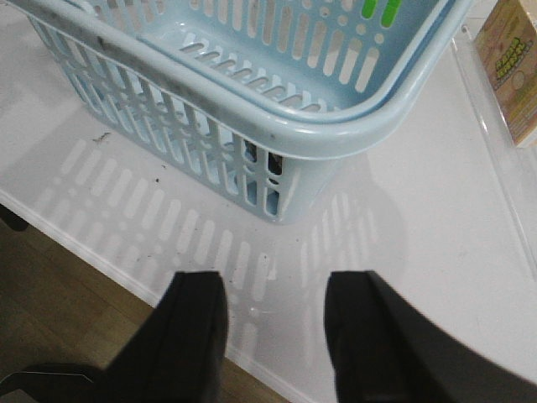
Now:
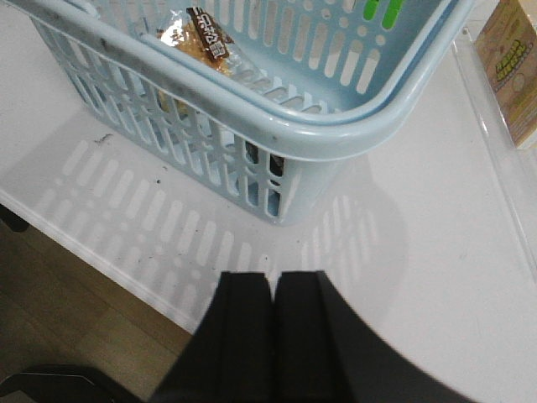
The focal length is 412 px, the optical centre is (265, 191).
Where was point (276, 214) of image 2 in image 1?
[275, 213]
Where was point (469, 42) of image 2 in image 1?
[468, 40]
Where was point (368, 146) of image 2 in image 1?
[367, 144]
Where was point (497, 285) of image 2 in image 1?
[497, 283]
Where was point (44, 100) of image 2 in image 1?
[42, 99]
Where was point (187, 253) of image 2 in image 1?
[186, 252]
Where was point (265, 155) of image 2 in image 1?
[264, 154]
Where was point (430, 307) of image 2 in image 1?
[430, 306]
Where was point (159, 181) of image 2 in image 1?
[157, 180]
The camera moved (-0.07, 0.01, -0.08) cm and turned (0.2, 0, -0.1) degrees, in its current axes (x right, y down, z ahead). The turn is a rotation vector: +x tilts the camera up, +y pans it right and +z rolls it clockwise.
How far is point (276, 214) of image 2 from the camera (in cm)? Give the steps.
In image 1: (275, 213)
Lens distortion: small
With the camera's turn undone = (275, 213) rotated by (-0.2, 0, 0.1) degrees = (275, 214)
Parallax in x = 275 - 276 = -1 px, too small to triangulate
Depth by eye ≈ 35.7 cm
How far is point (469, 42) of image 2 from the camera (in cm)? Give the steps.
In image 1: (468, 40)
Lens distortion: small
With the camera's turn undone = (468, 40) rotated by (-0.2, 0, 0.1) degrees = (468, 42)
Parallax in x = 468 - 469 = -1 px, too small to triangulate
Depth by eye ≈ 50.8 cm
